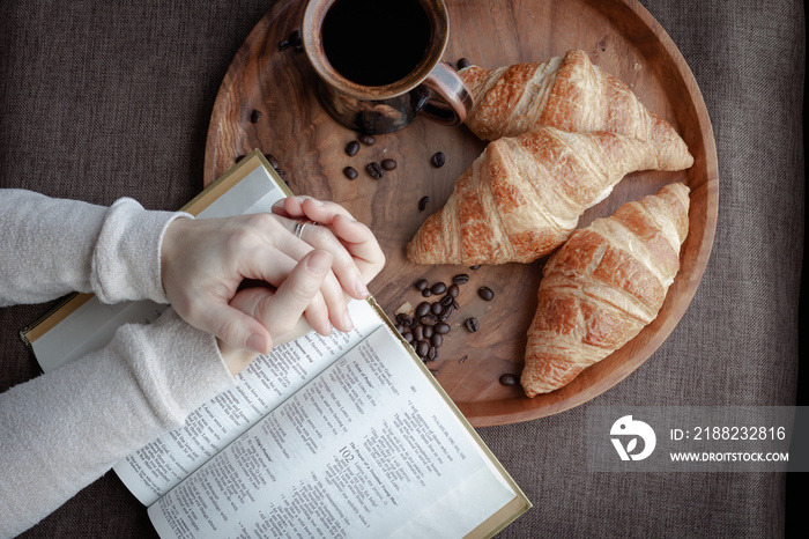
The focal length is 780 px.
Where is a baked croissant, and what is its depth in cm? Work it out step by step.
Position in the image: (527, 197)
Edge pixels: (407, 255), (647, 141)
Span in pixels = sqrt((647 - 407)**2 + (255 - 141)**2) = 266 px
Physical span ~ 15.6 cm
Depth = focal length * physical span / span in pixels = 780 * 15.6 / 266 = 45.7 cm
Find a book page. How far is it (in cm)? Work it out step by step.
Position in the image: (238, 407)
Edge pixels: (127, 486), (372, 310)
Span in pixels = sqrt((372 - 127)**2 + (486 - 310)**2) = 302 px
Physical span ~ 17.9 cm
Depth = focal length * physical span / span in pixels = 780 * 17.9 / 302 = 46.2 cm
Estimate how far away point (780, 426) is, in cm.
52.1
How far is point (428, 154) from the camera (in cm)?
49.6
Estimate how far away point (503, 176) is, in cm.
45.3
